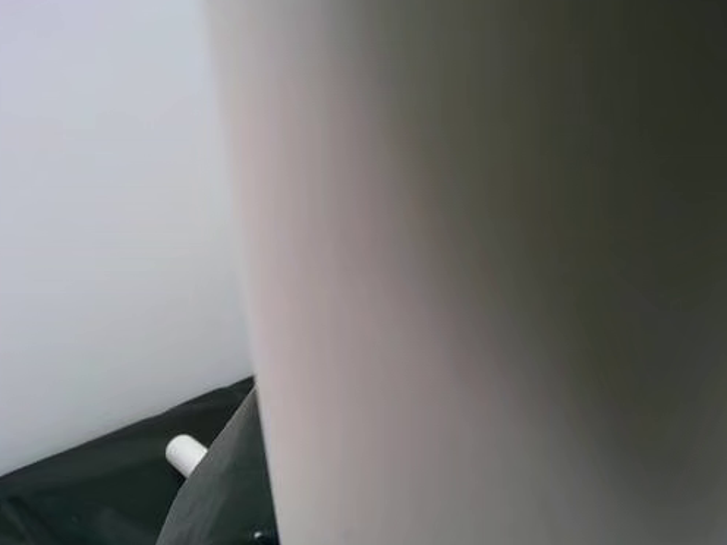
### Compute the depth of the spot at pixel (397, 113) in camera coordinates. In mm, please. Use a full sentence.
In this image, the depth of the spot at pixel (397, 113) is roughly 51 mm.

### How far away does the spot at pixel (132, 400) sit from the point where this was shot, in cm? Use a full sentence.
From where the picture was taken, the spot at pixel (132, 400) is about 51.7 cm away.

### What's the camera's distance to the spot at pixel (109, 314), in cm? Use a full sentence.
The distance from the camera to the spot at pixel (109, 314) is 47.9 cm.

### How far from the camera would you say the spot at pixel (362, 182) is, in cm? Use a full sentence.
The range from the camera to the spot at pixel (362, 182) is 5.4 cm.

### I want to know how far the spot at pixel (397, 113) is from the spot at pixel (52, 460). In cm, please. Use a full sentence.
A straight line from the spot at pixel (397, 113) to the spot at pixel (52, 460) would be 50.7 cm long.

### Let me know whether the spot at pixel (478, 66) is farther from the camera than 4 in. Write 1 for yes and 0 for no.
0

